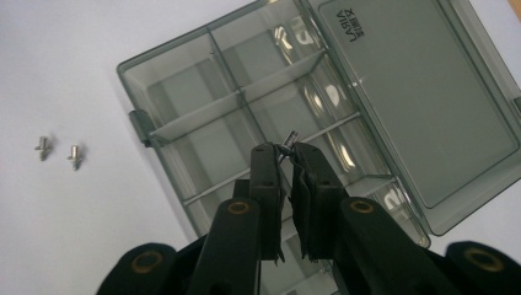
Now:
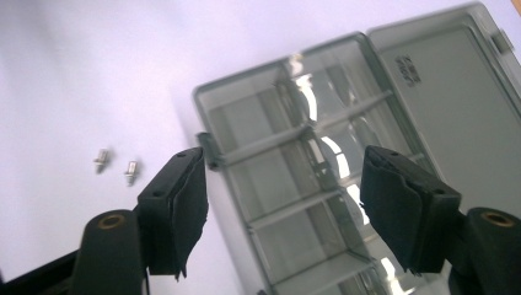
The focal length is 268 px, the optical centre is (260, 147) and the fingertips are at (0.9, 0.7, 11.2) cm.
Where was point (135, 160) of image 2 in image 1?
[76, 143]
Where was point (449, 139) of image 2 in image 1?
[395, 92]
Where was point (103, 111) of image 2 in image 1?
[39, 97]
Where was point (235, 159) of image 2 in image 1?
[173, 133]
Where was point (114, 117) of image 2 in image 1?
[51, 102]
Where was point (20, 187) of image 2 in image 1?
out of view
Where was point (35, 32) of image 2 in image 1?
out of view
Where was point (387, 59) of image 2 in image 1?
[327, 14]
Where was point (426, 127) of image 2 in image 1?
[370, 81]
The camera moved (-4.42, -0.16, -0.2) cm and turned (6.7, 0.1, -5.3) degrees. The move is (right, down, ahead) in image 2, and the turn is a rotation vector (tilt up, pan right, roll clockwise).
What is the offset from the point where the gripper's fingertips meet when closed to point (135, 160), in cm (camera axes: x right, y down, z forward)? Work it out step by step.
Match in image 1: (76, 143)
Lens distortion: small
With the camera's turn undone = (76, 143) rotated by (-6.7, -0.1, 5.3) degrees = (75, 157)
Shift in x = 75 − 135 = -60 px
Pixels from centre = 75 − 260 = -185 px
Depth = (focal length × move right − pixels from centre × move ahead) ÷ shift = (268 × (-4.42) − (-185) × (-0.2)) ÷ (-60) = (-1184.56 − 37) ÷ (-60) = -1221.56 ÷ (-60) = 20.4 cm
Right of the camera = (x − centre x) × depth ÷ focal length = (135 − 260) × 20.4 ÷ 268 = -9.5 cm
Down from the camera = (y − centre y) × depth ÷ focal length = (160 − 147) × 20.4 ÷ 268 = 1.0 cm
Offset = (right, down, depth) − fingertips = (-9.5, 1.0, 20.4) − (0.9, 0.7, 11.2) = (-10.4, 0.3, 9.2) cm
If I closed now, would that point be between the fingertips? no
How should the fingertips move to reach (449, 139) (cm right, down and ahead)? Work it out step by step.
Match in image 1: (395, 92)
Lens distortion: small
With the camera's turn undone = (395, 92) rotated by (-6.7, -0.1, 5.3) degrees = (396, 136)
Shift in x = 396 − 449 = -53 px
Pixels from centre = 396 − 260 = 136 px
Depth = (focal length × move right − pixels from centre × move ahead) ÷ shift = (268 × (-4.42) − 136 × (-0.2)) ÷ (-53) = (-1184.56 − (-27.2)) ÷ (-53) = -1157.36 ÷ (-53) = 21.8 cm
Right of the camera ≈ 15.6 cm
Down from the camera ≈ -0.6 cm
Offset = (right, down, depth) − fingertips = (15.6, -0.6, 21.8) − (0.9, 0.7, 11.2) = (14.7, -1.3, 10.6) cm
If I closed now, would that point be between the fingertips? no
